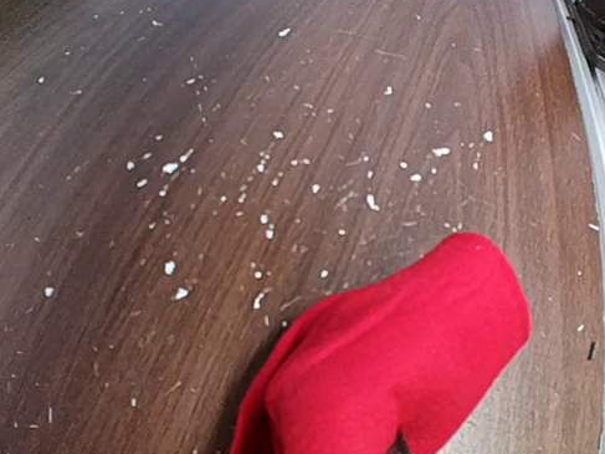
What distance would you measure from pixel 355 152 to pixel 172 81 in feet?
0.29

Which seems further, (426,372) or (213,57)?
(213,57)

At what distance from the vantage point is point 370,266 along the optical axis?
0.14 metres

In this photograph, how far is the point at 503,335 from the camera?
9.8cm

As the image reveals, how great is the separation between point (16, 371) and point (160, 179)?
0.08 m

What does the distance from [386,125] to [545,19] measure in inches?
9.81

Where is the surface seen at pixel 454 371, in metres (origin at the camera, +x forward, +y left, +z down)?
(0.089, -0.035, 0.034)

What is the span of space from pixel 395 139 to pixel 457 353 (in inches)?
4.19

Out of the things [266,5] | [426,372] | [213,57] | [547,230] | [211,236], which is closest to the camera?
[426,372]

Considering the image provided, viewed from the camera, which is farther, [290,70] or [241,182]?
[290,70]

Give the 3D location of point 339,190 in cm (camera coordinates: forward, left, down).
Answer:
(15.4, -1.4, -1.3)

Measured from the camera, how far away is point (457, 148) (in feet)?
0.58

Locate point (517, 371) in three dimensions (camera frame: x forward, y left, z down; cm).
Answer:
(12.5, -7.3, 5.0)

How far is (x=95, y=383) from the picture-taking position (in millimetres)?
106

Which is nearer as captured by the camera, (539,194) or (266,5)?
(539,194)

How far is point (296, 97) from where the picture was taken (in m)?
0.18

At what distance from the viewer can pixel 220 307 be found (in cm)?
12.4

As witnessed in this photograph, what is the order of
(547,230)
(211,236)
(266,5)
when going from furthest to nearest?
1. (266,5)
2. (547,230)
3. (211,236)

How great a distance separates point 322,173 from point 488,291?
80 mm

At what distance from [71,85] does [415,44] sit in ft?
0.60

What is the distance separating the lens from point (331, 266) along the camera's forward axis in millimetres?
137

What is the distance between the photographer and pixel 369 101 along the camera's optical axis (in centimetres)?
18.4

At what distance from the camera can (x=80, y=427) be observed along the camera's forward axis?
99 millimetres
